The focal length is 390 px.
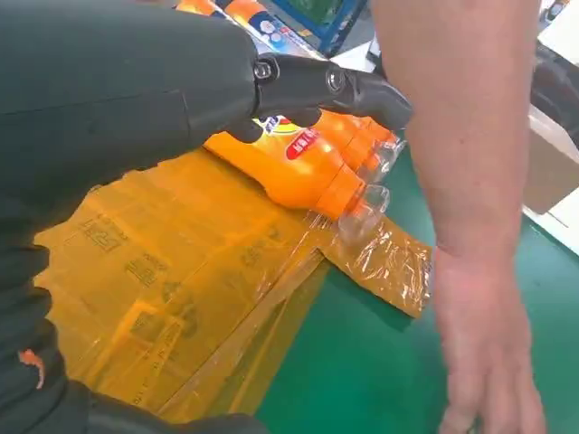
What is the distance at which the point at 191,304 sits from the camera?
0.915 feet

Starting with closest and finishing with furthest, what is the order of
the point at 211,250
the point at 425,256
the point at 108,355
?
the point at 108,355 → the point at 211,250 → the point at 425,256

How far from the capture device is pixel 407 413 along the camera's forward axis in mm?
302

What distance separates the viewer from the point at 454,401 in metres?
0.271

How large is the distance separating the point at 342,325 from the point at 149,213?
0.603 feet

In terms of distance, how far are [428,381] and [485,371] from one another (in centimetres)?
7.6

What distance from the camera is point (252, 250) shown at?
0.340 meters

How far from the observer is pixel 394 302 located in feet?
1.242

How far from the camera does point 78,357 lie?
22.5cm

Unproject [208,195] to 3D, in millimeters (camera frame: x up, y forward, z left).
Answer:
(19, 357, 72)

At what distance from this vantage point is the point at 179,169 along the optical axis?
36.2 cm

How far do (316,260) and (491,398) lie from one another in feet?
0.597

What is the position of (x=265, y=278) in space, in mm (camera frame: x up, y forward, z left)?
(-52, 325, 19)

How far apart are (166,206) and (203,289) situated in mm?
81

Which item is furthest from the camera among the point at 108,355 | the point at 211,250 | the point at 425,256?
the point at 425,256

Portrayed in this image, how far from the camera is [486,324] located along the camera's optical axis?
0.890ft

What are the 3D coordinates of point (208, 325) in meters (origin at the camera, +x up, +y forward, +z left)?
(-0.076, 0.274, 0.056)

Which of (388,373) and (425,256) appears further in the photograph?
(425,256)

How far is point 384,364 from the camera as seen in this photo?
325 millimetres

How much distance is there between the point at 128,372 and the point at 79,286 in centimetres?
6.4

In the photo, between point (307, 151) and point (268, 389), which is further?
point (307, 151)

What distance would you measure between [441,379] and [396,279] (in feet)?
0.342
